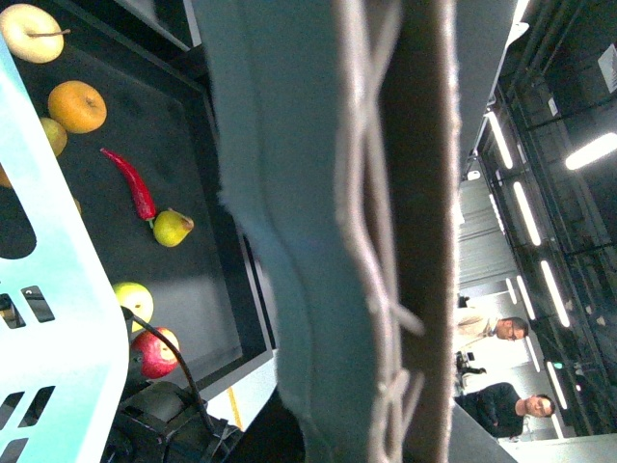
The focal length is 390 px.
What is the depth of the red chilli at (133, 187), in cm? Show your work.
Actual size ≈ 13.6 cm
Opposite edges: (113, 151), (152, 218)
Size in the image = √((152 - 113)² + (218 - 151)²) = 78 px
Distance = focal length · actual size / size in the image = 390 · 13.6 / 78 = 68.0 cm
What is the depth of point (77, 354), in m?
0.215
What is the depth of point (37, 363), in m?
0.221
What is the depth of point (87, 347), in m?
0.215
